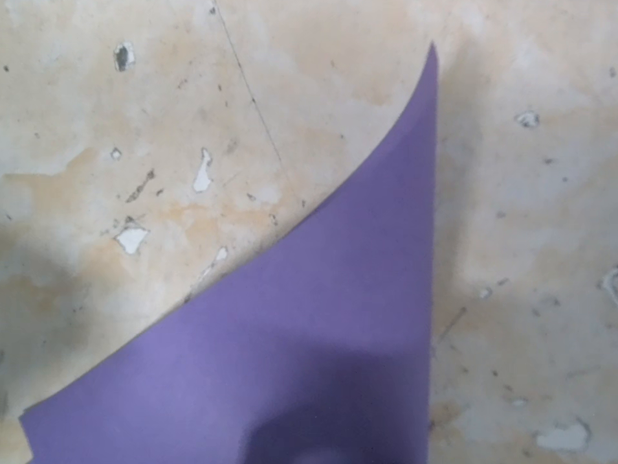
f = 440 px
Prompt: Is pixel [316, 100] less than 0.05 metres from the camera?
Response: No.

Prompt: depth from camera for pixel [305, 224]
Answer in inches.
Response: Its depth is about 4.1 inches.

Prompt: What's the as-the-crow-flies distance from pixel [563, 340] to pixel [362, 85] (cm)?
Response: Around 7.1 centimetres, point to point.

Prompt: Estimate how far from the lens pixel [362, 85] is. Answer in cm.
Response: Depth: 10.9 centimetres.

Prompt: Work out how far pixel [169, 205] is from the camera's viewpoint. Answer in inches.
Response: Approximately 4.4 inches.

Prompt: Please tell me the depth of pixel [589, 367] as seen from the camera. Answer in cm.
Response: About 9.4 centimetres.

